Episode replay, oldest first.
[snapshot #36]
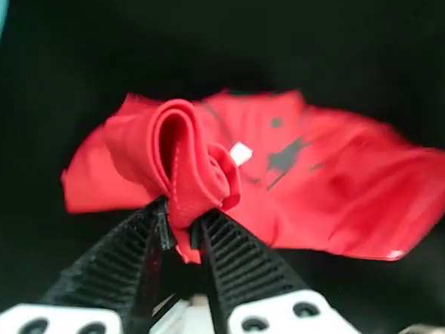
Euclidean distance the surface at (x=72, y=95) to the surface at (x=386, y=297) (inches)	11
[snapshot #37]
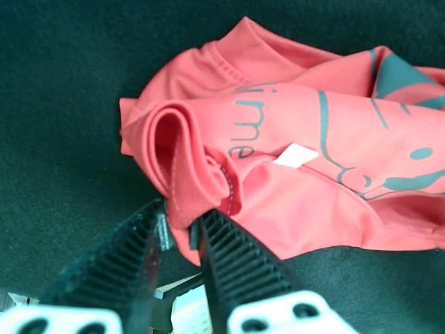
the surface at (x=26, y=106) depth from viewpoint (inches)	7
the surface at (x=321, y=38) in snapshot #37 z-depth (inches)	7
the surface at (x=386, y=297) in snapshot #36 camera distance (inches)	11
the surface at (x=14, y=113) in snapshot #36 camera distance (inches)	10
